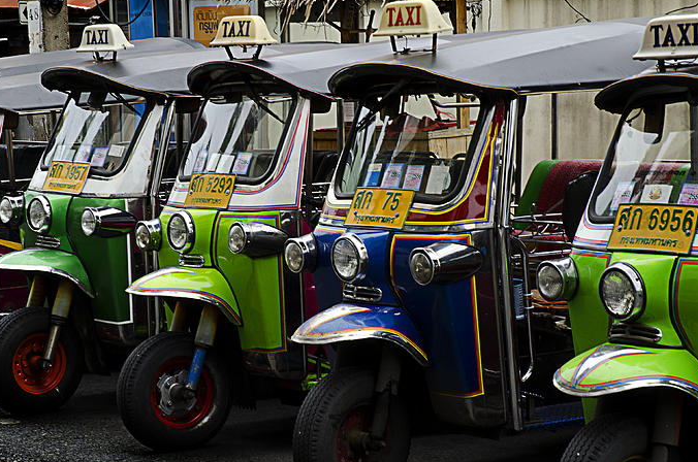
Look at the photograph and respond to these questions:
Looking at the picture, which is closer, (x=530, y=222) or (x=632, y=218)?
(x=632, y=218)

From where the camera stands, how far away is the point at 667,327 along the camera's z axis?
177 inches

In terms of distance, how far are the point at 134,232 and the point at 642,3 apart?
7.09 meters

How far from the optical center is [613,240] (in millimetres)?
4797

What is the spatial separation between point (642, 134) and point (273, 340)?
7.57 feet

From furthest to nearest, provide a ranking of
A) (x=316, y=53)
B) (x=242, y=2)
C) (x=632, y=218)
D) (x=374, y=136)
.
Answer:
(x=242, y=2), (x=316, y=53), (x=374, y=136), (x=632, y=218)

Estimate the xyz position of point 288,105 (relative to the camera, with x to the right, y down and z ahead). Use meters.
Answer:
(-0.32, -0.67, 6.80)

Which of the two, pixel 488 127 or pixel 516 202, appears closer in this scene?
pixel 488 127

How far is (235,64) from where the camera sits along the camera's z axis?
6640 millimetres

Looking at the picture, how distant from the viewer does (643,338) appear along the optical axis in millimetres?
4541

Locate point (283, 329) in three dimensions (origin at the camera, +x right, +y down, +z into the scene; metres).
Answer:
(-0.33, 0.50, 6.48)

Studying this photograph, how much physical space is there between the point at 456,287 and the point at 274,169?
1.60 metres

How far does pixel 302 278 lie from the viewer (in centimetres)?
659

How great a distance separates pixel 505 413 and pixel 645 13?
26.1 ft

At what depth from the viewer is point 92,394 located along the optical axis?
26.9 ft

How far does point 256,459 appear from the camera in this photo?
6.48 metres

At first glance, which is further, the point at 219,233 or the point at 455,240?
the point at 219,233

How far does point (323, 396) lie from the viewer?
17.2 ft

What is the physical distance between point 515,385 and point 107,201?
3.01 metres

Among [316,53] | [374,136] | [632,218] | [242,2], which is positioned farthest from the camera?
[242,2]

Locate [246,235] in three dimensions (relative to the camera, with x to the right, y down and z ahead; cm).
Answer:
(-51, 2, 634)

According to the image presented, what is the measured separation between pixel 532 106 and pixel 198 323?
6974mm

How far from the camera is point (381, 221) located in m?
5.61
